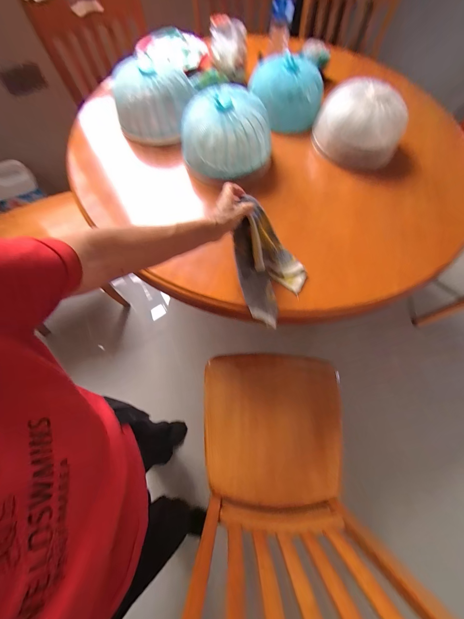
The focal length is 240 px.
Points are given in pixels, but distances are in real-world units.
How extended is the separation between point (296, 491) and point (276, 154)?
965 millimetres

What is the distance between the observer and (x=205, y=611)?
0.426 meters

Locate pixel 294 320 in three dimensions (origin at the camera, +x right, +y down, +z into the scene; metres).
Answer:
(0.140, 0.024, 0.551)

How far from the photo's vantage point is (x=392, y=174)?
731mm

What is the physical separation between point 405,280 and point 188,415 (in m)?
1.116

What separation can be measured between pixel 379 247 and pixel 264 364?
0.467 m

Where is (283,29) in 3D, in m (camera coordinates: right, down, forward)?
(0.178, -0.969, 0.845)

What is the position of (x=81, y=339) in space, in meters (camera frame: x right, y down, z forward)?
(-0.814, 0.164, 1.317)

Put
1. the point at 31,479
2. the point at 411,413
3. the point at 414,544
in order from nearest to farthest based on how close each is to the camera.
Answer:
1. the point at 31,479
2. the point at 414,544
3. the point at 411,413

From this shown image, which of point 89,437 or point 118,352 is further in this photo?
point 118,352

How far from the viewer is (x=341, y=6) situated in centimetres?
110.9

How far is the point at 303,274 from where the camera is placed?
1.818 ft

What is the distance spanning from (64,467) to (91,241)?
9.50 inches

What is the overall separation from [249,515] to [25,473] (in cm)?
62.4

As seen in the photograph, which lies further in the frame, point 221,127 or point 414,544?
point 414,544

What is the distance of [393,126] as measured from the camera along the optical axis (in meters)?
0.634

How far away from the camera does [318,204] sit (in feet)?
2.196

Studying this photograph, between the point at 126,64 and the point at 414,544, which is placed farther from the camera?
the point at 414,544

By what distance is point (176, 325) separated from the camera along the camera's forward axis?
141.8 centimetres

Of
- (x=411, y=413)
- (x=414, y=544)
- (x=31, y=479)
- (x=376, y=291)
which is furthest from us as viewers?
(x=411, y=413)

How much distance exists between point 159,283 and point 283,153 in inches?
22.49

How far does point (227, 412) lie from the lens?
75.7 cm

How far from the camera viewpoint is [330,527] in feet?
1.880
